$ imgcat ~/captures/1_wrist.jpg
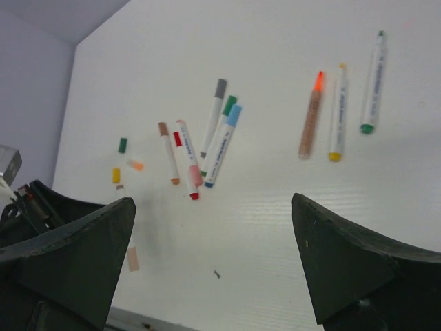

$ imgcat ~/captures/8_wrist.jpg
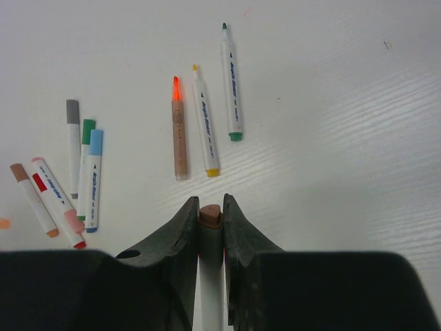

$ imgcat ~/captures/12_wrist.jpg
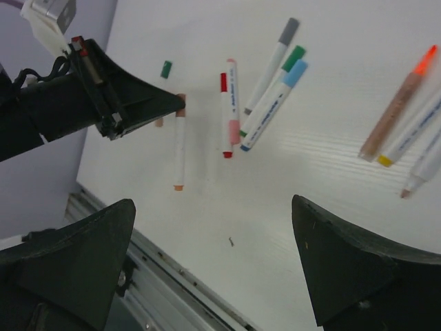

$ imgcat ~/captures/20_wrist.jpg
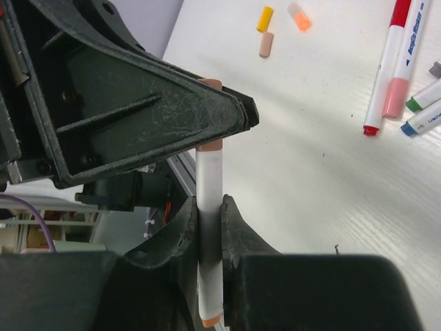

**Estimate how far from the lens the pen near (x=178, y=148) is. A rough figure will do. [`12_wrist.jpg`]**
roughly 14 inches

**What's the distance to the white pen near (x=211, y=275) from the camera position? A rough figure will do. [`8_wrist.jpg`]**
roughly 5 inches

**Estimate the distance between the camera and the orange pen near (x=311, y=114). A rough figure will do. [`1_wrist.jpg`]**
roughly 12 inches

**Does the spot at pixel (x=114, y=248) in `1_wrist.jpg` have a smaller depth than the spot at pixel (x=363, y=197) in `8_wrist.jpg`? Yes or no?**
yes

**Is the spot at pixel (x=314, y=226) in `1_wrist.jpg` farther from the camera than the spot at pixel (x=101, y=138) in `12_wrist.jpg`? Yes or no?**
no

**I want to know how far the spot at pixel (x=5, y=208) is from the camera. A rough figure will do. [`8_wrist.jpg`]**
roughly 15 inches

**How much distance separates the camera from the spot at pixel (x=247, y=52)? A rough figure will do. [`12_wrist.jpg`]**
roughly 14 inches

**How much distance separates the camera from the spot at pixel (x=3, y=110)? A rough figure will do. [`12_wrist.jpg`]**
roughly 9 inches

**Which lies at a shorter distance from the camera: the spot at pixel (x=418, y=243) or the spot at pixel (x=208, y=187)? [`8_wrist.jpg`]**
the spot at pixel (x=418, y=243)

